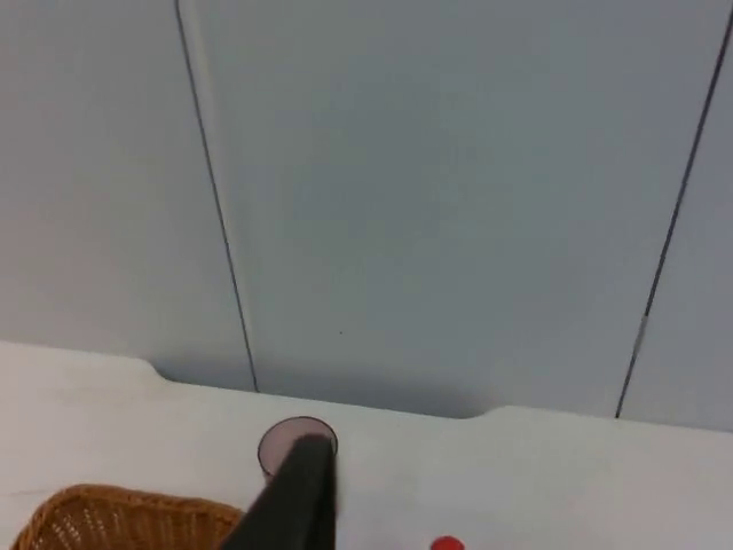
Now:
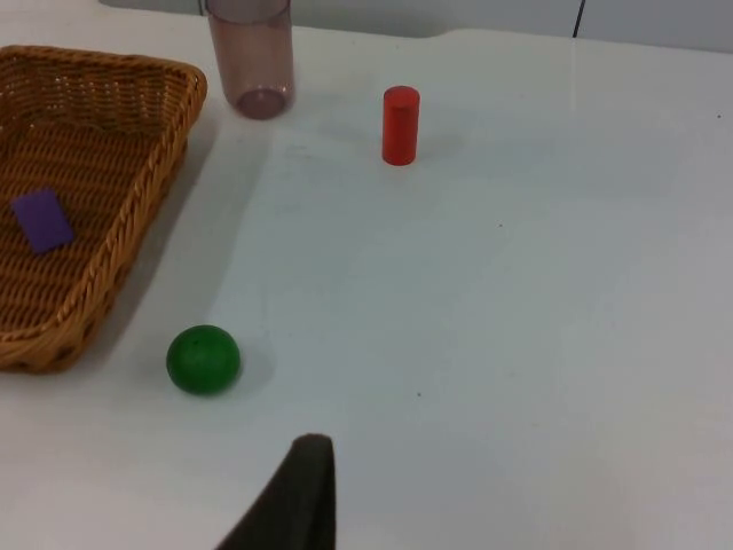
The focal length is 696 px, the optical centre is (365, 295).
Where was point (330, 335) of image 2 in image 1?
out of view
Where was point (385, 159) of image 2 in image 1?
out of view
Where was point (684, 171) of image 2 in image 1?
out of view
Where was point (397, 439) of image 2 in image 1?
out of view
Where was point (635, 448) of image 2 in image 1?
out of view
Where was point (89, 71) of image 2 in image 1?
[146, 513]
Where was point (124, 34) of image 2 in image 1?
[181, 418]
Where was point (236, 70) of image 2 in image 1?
hidden
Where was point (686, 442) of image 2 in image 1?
out of view
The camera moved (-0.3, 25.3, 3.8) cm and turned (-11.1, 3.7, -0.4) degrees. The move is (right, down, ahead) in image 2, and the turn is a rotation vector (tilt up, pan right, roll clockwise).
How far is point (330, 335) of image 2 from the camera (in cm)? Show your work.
In image 1: out of view, so can't triangulate
Depth ≈ 47.6 cm
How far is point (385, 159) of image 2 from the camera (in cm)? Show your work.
In image 1: out of view, so can't triangulate
Depth ≈ 59.8 cm
